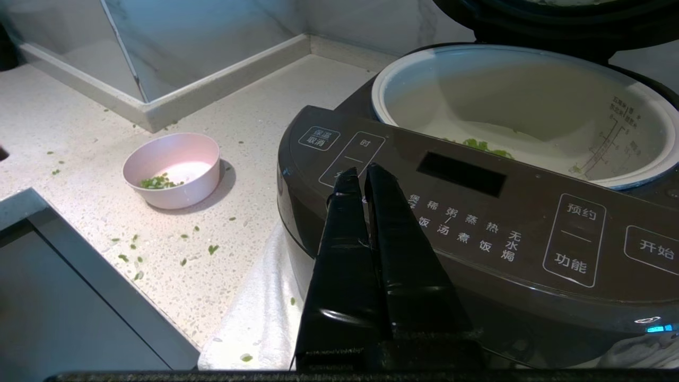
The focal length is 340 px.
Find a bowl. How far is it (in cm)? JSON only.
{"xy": [180, 154], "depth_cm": 48.7}
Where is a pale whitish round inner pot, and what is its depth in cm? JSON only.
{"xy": [581, 122], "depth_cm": 35.3}
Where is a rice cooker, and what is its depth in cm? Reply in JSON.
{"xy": [522, 134], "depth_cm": 40.4}
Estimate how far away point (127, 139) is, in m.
0.55
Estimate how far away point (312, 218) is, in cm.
17.5
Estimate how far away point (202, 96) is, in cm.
60.7
